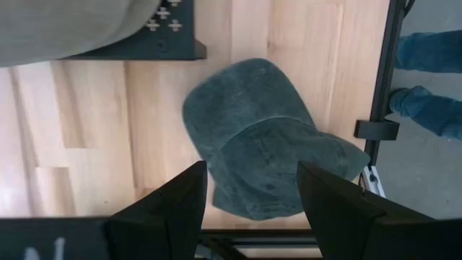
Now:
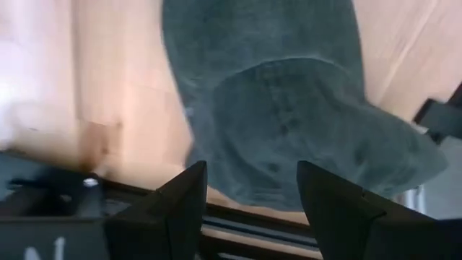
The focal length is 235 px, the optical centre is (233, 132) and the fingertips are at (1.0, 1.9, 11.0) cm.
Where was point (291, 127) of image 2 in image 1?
[271, 159]
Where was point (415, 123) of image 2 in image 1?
[355, 137]
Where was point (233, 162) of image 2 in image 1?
[243, 189]
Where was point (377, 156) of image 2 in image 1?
[323, 164]
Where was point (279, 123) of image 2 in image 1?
[264, 158]
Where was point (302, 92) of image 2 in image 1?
[271, 139]
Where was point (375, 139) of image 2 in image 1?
[317, 154]
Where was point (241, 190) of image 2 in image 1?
[254, 207]
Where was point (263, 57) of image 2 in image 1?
[247, 124]
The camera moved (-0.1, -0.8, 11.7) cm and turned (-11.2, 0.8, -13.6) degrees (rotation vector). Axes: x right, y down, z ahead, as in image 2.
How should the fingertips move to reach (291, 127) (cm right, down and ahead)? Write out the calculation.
Match in image 1: (271, 159)
Lens distortion: small
Corrected for the turn = (271, 159) rotated by (11.2, -0.8, 13.6) degrees = (265, 121)
Parallax in x = 265 - 291 = -26 px
Pixels from centre = 265 - 233 = 32 px
Depth = (focal length · move right - pixels from centre · move ahead) / parallax = (235 · (-0.1) - 32 · 11.7) / (-26) = (-23.5 - 374.4) / (-26) = -397.9 / (-26) = 15.3 cm
Right of the camera = (x - centre x) · depth / focal length = (291 - 233) · 15.3 / 235 = 3.8 cm
Down from the camera = (y - centre y) · depth / focal length = (127 - 132) · 15.3 / 235 = -0.3 cm
Offset = (right, down, depth) - fingertips = (3.8, -0.3, 15.3) - (1.0, 1.9, 11.0) = (2.8, -2.2, 4.3) cm
If I closed now, would that point be between the fingertips? no
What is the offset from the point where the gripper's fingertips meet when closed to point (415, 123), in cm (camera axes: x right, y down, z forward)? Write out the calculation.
Match in image 1: (355, 137)
Lens distortion: small
Corrected for the turn = (355, 137) rotated by (11.2, -0.8, 13.6) degrees = (352, 120)
Parallax in x = 352 - 415 = -63 px
Pixels from centre = 352 - 233 = 119 px
Depth = (focal length · move right - pixels from centre · move ahead) / parallax = (235 · (-0.1) - 119 · 11.7) / (-63) = (-23.5 - 1392.3) / (-63) = -1415.8 / (-63) = 22.5 cm
Right of the camera ≈ 17.8 cm
Down from the camera ≈ -0.8 cm
Offset = (right, down, depth) - fingertips = (17.8, -0.8, 22.5) - (1.0, 1.9, 11.0) = (16.8, -2.7, 11.5) cm
If I closed now, would that point be between the fingertips? no
